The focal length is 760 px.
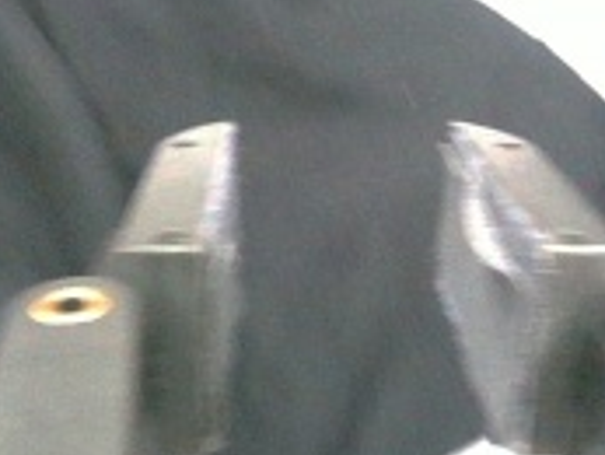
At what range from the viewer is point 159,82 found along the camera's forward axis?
0.217 m

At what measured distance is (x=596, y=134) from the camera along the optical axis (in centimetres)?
21.4

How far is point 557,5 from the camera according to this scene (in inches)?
9.45

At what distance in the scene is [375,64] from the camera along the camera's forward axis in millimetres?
221

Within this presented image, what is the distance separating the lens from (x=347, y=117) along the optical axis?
21.5 centimetres

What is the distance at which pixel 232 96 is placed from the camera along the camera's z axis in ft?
0.711

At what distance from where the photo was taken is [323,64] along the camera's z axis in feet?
0.722

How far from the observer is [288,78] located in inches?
8.60

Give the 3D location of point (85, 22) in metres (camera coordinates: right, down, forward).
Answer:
(-0.063, -0.060, 0.218)

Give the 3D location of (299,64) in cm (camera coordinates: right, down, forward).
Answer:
(-0.1, -4.7, 22.0)

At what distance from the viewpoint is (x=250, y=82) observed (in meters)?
0.218
